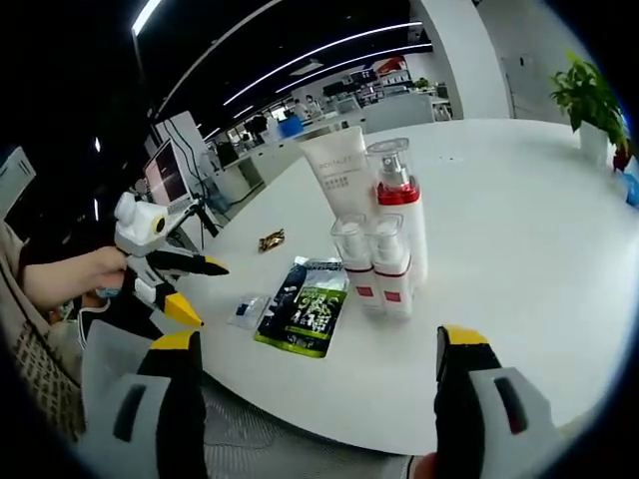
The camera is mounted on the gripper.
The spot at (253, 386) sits 7.6 inches from the camera.
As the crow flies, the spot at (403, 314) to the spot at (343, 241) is 4.0 inches.
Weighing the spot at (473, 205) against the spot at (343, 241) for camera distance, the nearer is the spot at (343, 241).
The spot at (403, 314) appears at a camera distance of 7.4 inches.
